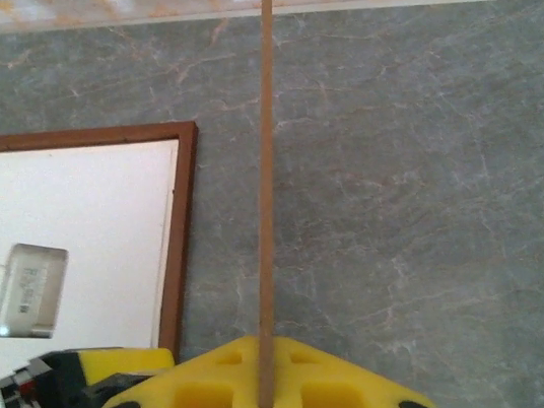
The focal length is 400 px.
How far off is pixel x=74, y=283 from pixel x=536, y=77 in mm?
509 millimetres.

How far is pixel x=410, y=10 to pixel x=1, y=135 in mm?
498 millimetres.

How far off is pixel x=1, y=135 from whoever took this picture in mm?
467 millimetres.

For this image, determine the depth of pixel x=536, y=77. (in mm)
398 millimetres.

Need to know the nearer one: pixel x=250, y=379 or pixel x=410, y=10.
Pixel x=250, y=379.

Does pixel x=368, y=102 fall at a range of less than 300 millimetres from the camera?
No.

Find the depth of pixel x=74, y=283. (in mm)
397 millimetres.

